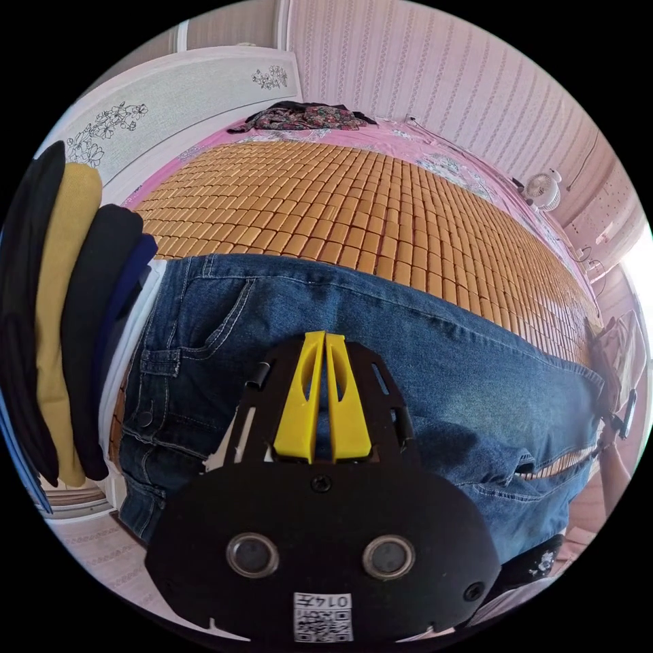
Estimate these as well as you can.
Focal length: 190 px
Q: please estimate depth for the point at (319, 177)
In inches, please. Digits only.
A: 12.1
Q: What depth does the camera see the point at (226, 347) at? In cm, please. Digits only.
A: 15.4
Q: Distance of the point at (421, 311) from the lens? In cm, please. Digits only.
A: 19.5
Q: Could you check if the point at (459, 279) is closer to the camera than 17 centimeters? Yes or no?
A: no
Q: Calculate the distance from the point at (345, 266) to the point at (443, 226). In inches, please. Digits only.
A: 9.0
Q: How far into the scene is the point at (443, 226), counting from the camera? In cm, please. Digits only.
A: 28.2
